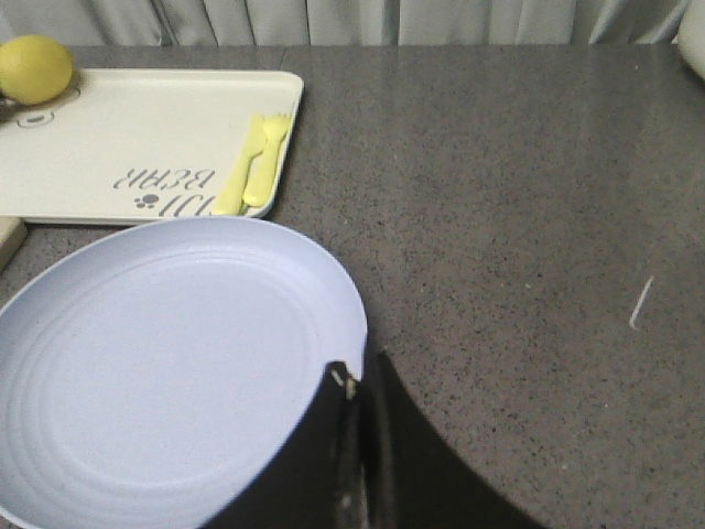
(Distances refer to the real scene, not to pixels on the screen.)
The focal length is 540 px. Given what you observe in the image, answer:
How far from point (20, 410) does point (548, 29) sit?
674mm

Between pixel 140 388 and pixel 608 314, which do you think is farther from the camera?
pixel 608 314

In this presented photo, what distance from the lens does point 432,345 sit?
34.7 cm

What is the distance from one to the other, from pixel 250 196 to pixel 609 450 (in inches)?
12.31

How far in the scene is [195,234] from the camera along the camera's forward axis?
0.398 metres

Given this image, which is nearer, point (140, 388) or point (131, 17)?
point (140, 388)

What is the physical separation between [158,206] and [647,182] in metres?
0.416

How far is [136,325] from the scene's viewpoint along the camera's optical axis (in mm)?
359

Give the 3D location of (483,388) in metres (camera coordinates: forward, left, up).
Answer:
(0.323, -0.079, -0.081)

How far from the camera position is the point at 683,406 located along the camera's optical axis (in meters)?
0.312

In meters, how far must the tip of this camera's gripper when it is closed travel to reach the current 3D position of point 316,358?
0.220

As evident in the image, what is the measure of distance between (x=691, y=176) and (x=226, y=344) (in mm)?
413

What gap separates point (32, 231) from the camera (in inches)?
17.25

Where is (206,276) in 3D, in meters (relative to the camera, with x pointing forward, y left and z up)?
(0.388, 0.102, -0.017)

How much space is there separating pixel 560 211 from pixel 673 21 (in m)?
0.398

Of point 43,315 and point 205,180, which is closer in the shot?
point 43,315

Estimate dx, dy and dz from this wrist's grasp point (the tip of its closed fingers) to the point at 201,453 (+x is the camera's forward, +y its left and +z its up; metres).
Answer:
(0.178, 0.083, -0.077)

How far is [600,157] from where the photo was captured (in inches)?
19.63

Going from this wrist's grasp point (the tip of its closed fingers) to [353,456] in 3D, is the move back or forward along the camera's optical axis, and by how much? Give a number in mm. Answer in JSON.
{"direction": "back", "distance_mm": 33}

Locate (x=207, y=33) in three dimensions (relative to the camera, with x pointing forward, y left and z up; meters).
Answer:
(0.704, 0.182, 0.281)

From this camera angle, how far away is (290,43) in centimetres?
71.3

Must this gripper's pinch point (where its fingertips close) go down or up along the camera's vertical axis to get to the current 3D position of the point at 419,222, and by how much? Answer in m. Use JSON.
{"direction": "up", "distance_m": 0.056}

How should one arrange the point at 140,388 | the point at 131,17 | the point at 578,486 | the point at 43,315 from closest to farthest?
1. the point at 578,486
2. the point at 140,388
3. the point at 43,315
4. the point at 131,17

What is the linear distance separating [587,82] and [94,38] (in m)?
0.617

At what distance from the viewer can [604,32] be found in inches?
26.74

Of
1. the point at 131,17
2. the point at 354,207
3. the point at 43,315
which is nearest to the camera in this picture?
the point at 43,315

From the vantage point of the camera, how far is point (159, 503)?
0.899ft
